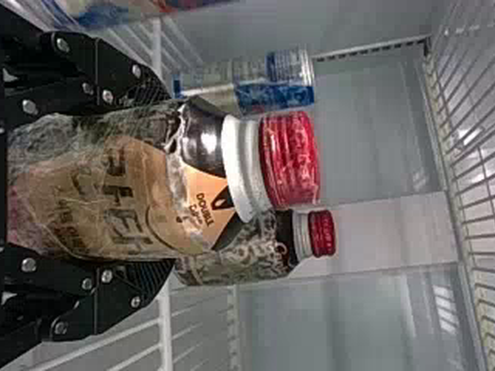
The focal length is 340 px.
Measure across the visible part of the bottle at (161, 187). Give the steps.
Physical size ≈ 5.8 cm
Opposite edges: (152, 106), (170, 258)
Apparent size = √((170 - 152)² + (258 - 106)²) = 153 px
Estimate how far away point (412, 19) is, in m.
0.378
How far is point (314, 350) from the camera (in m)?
0.406
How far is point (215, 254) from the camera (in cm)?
25.5
